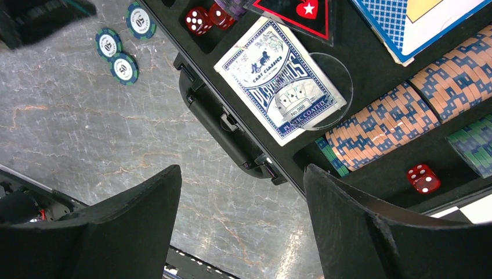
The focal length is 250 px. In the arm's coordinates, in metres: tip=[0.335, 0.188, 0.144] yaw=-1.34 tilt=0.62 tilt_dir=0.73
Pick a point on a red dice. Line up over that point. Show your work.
Red dice: at (424, 180)
Where the gripper would land: (271, 130)
Gap right in the picture ≈ 0.126 m
Gap up in the picture ≈ -0.033 m
Picture right, in the arm's axes = (cos(yaw), sin(yaw)) = (cos(-1.34), sin(-1.34)) = (0.229, -0.973)
Picture up, in the arm's axes = (-sin(yaw), cos(yaw)) = (0.973, 0.229)
Move = gap right * picture right + gap up * picture up = 0.126 * (0.229, -0.973) + (-0.033) * (0.973, 0.229) = (-0.003, -0.130) m
Goal = tip + move = (0.335, 0.188) + (-0.003, -0.130) = (0.332, 0.058) m
Length of the move = sqrt((-0.003)^2 + (-0.130)^2) = 0.130 m
Lined up before moving (within 0.02 m)? 0.130 >= 0.02, so no
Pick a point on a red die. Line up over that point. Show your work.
Red die: at (221, 18)
Where the gripper would land: (271, 130)
Gap right in the picture ≈ -0.048 m
Gap up in the picture ≈ 0.090 m
Picture right, in the arm's axes = (cos(yaw), sin(yaw)) = (cos(-1.34), sin(-1.34)) = (0.229, -0.973)
Picture up, in the arm's axes = (-sin(yaw), cos(yaw)) = (0.973, 0.229)
Move = gap right * picture right + gap up * picture up = -0.048 * (0.229, -0.973) + 0.090 * (0.973, 0.229) = (0.077, 0.067) m
Goal = tip + move = (0.335, 0.188) + (0.077, 0.067) = (0.412, 0.255) m
Length of the move = sqrt(0.077^2 + 0.067^2) = 0.102 m
Lined up before moving (within 0.02 m)? 0.102 >= 0.02, so no
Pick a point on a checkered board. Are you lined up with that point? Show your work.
Checkered board: at (411, 22)
Where the gripper would land: (271, 130)
Gap right in the picture ≈ 0.088 m
Gap up in the picture ≈ 0.083 m
Picture right, in the arm's axes = (cos(yaw), sin(yaw)) = (cos(-1.34), sin(-1.34)) = (0.229, -0.973)
Picture up, in the arm's axes = (-sin(yaw), cos(yaw)) = (0.973, 0.229)
Move = gap right * picture right + gap up * picture up = 0.088 * (0.229, -0.973) + 0.083 * (0.973, 0.229) = (0.101, -0.067) m
Goal = tip + move = (0.335, 0.188) + (0.101, -0.067) = (0.436, 0.121) m
Length of the move = sqrt(0.101^2 + (-0.067)^2) = 0.121 m
Lined up (within 0.02 m)? 0.121 >= 0.02, so no
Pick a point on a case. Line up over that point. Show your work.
Case: at (359, 49)
Where the gripper would land: (271, 130)
Gap right in the picture ≈ 0.062 m
Gap up in the picture ≈ 0.067 m
Picture right, in the arm's axes = (cos(yaw), sin(yaw)) = (cos(-1.34), sin(-1.34)) = (0.229, -0.973)
Picture up, in the arm's axes = (-sin(yaw), cos(yaw)) = (0.973, 0.229)
Move = gap right * picture right + gap up * picture up = 0.062 * (0.229, -0.973) + 0.067 * (0.973, 0.229) = (0.079, -0.045) m
Goal = tip + move = (0.335, 0.188) + (0.079, -0.045) = (0.414, 0.143) m
Length of the move = sqrt(0.079^2 + (-0.045)^2) = 0.091 m
Lined up before moving (within 0.02 m)? 0.091 >= 0.02, so no
